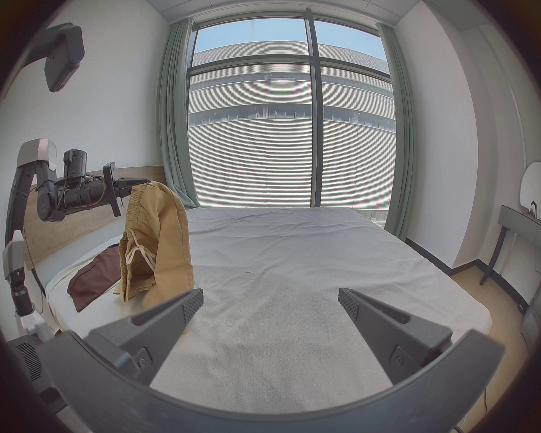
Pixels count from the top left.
Camera-wise, the point at (x=285, y=325) or the point at (x=230, y=250), which is closer?
Answer: the point at (x=285, y=325)
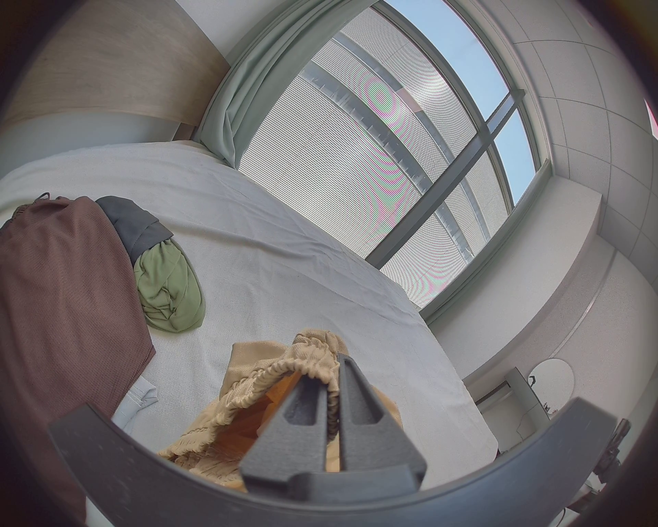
Camera-wise, the point at (x=403, y=344) or the point at (x=441, y=277), which is closer?
Answer: the point at (x=403, y=344)
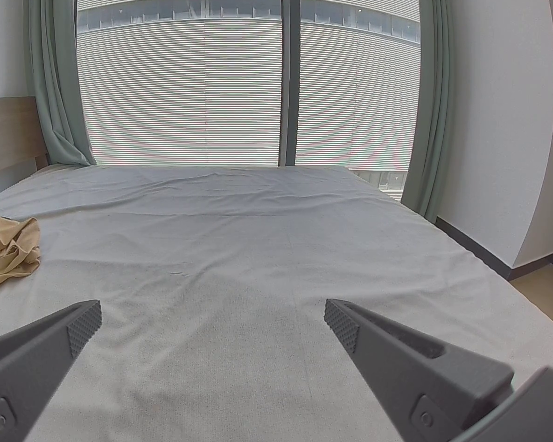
Camera-wise, the point at (x=367, y=138) or the point at (x=245, y=216), which is closer?
Answer: the point at (x=245, y=216)
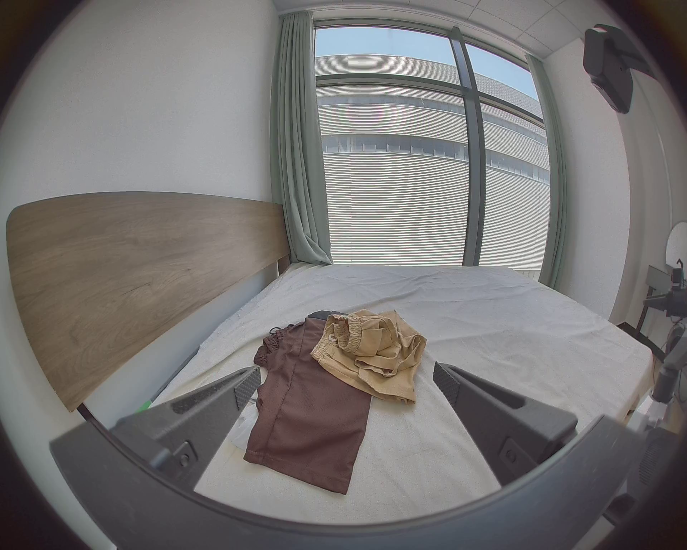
Camera-wise, the point at (x=403, y=310) or the point at (x=500, y=259), which is closer?
Answer: the point at (x=403, y=310)
